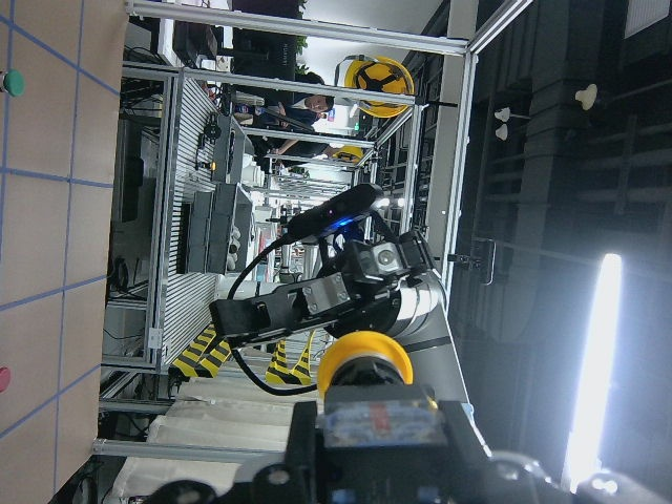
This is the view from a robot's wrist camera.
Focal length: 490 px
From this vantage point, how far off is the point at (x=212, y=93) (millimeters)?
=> approximately 2416 millimeters
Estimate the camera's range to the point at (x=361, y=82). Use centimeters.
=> approximately 203.0 centimeters
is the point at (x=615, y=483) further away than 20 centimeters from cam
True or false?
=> false
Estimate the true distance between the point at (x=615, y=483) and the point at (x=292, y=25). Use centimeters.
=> approximately 136.8 centimeters
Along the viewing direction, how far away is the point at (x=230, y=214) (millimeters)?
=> approximately 2084 millimeters
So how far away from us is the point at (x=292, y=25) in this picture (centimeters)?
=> approximately 129.0 centimeters
